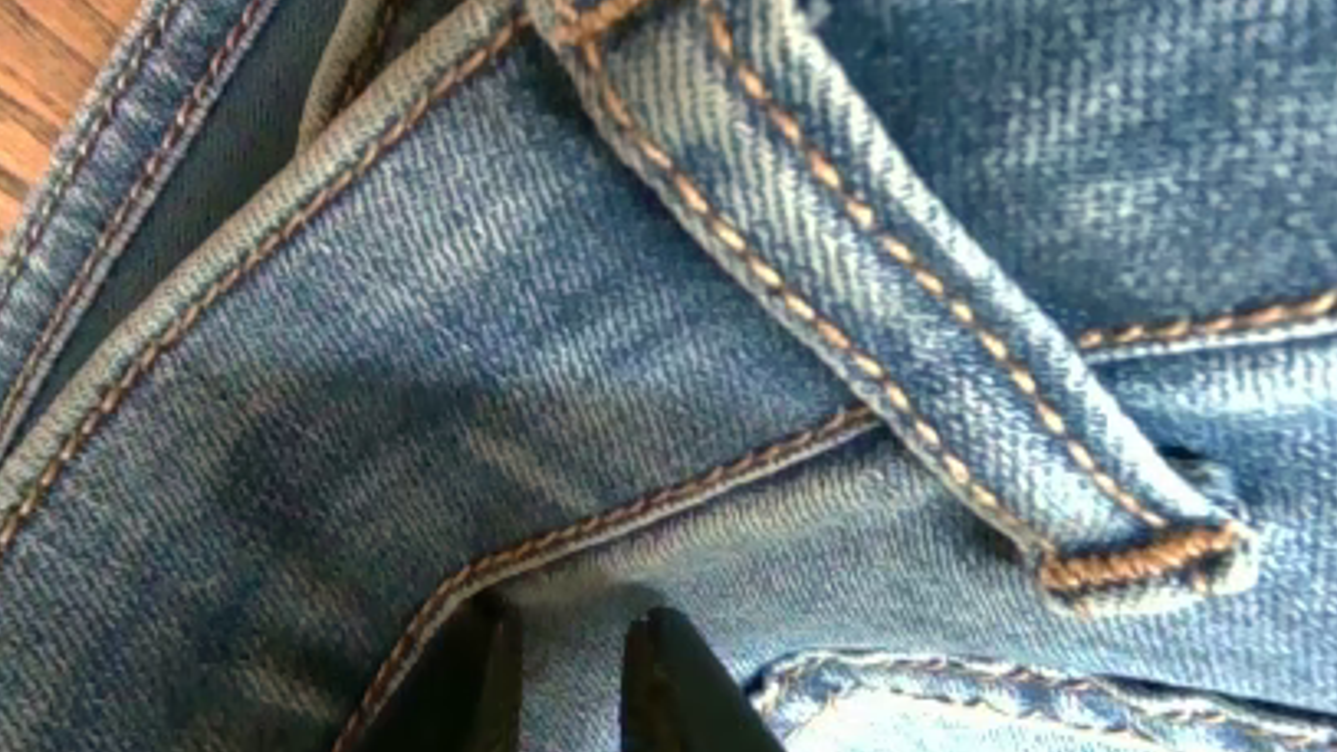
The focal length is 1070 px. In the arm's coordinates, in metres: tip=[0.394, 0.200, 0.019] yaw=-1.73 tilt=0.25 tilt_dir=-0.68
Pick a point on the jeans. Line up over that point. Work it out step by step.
Jeans: at (832, 188)
Going straight down, the gripper lands at: (563, 626)
Gap right in the picture ≈ 0.016 m
Gap up in the picture ≈ 0.044 m
Picture right, in the arm's axes = (cos(yaw), sin(yaw)) = (cos(-1.73), sin(-1.73)) = (-0.159, -0.987)
Picture up, in the arm's axes = (-sin(yaw), cos(yaw)) = (0.987, -0.159)
Move = gap right * picture right + gap up * picture up = 0.016 * (-0.159, -0.987) + 0.044 * (0.987, -0.159) = (0.041, -0.023) m
Target = tip + move = (0.394, 0.200) + (0.041, -0.023) = (0.435, 0.177) m
Distance to move = sqrt(0.041^2 + (-0.023)^2) = 0.047 m
Lined up before moving (within 0.02 m)? 0.047 >= 0.02, so no
